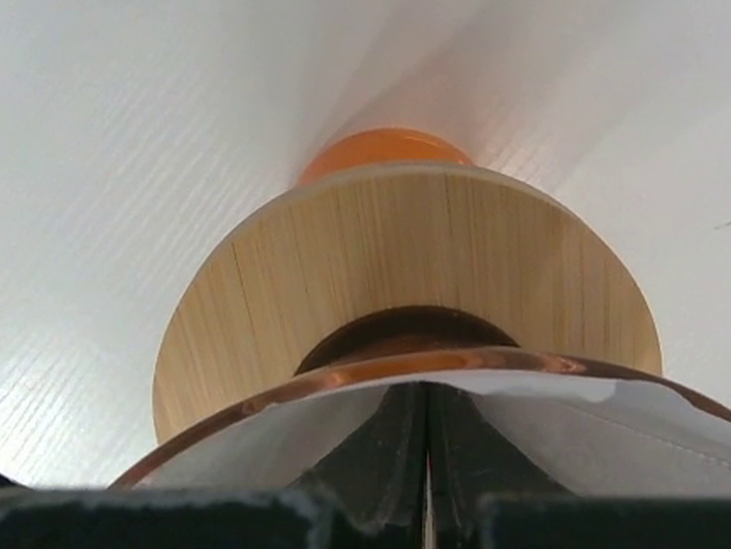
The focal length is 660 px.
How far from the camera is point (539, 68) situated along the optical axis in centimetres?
26.0

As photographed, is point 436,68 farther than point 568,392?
Yes

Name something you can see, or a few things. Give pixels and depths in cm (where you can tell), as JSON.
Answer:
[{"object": "white paper coffee filter", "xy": [645, 436]}, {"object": "orange-tinted cup", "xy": [384, 149]}, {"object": "wooden collar", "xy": [411, 250], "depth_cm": 14.8}]

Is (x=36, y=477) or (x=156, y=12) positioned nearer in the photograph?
(x=156, y=12)

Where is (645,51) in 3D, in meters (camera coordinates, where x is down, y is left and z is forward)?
(-0.090, -0.112, 0.257)

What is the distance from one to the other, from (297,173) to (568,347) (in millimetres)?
157

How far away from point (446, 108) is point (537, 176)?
48 mm

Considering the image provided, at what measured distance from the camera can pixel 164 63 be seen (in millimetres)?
260

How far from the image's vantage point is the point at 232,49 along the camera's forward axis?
0.848ft

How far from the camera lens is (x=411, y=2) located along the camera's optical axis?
25.1 centimetres

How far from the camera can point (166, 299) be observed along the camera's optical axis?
0.297 meters

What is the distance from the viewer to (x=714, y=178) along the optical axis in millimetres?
276

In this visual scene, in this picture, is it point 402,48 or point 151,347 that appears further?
point 151,347

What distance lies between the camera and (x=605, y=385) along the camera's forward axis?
0.102m

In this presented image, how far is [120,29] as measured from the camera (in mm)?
256

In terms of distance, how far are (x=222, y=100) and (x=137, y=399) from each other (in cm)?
14.4

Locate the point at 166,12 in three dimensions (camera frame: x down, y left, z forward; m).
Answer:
(-0.096, 0.073, 0.254)

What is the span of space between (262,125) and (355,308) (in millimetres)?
140
